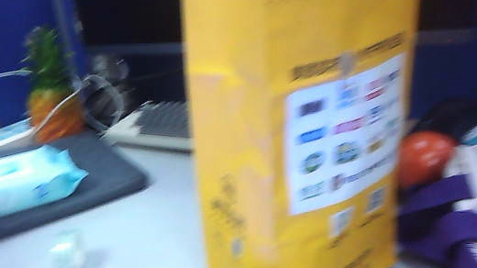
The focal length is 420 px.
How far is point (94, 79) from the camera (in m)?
0.843
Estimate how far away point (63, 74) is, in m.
0.799
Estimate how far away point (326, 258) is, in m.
0.307
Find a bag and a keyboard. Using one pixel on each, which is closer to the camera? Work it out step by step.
Bag: at (300, 27), depth: about 23.7 cm
Keyboard: at (158, 126), depth: about 76.6 cm
Comparison: 23.7 < 76.6
Answer: bag
